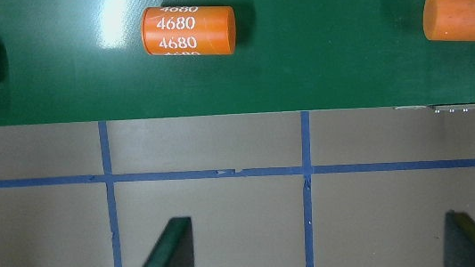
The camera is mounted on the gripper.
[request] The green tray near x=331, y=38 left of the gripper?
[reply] no
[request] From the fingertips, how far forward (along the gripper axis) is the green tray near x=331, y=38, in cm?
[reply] around 26.3 cm
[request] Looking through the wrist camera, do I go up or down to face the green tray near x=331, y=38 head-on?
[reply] up
